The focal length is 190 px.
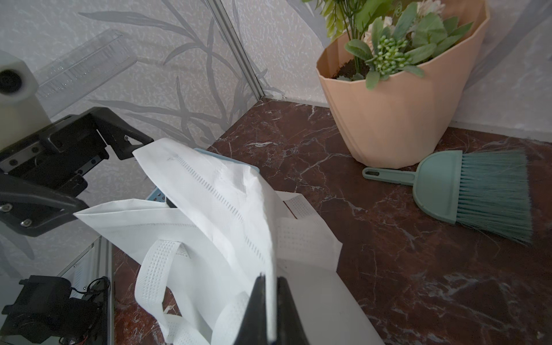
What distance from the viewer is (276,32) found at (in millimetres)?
557

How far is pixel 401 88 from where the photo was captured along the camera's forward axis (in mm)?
222

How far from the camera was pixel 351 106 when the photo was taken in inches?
10.63

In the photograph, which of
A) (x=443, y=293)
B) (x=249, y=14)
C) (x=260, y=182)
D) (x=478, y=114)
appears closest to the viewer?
(x=260, y=182)

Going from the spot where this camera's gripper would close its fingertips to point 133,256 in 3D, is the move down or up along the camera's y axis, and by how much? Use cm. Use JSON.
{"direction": "down", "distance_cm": 2.6}

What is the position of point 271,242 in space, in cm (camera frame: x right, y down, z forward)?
(0.1, 2.8, 8.7)

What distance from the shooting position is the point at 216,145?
70.6 centimetres

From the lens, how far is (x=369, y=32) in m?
0.262

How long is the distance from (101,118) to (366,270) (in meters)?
0.393

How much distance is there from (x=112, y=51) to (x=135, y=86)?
94mm

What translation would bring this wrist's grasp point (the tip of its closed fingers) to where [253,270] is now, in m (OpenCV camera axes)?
(-0.008, -0.010, -0.007)

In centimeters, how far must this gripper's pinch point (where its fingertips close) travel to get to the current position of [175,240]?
11.1

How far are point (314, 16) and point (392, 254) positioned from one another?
0.480m

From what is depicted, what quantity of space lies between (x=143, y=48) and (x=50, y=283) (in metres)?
0.588

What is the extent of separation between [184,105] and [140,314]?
1.904 feet

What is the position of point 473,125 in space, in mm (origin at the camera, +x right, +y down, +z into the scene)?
(352, -78, 334)

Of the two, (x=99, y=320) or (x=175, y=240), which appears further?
(x=99, y=320)

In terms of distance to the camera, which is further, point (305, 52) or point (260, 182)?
point (305, 52)

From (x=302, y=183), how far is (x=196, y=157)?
0.936 feet

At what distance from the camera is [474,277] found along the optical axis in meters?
0.225

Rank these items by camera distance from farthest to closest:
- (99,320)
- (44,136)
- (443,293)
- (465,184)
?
(99,320) > (465,184) > (443,293) > (44,136)

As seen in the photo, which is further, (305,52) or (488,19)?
(305,52)

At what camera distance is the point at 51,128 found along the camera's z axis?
0.209 metres

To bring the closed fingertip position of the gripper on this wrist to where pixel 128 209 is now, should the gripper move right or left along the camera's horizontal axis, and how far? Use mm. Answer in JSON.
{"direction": "left", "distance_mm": 120}

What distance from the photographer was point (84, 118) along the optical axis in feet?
0.750

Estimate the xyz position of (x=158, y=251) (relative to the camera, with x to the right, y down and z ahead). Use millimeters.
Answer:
(-95, 62, 166)

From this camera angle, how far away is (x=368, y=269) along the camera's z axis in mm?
275
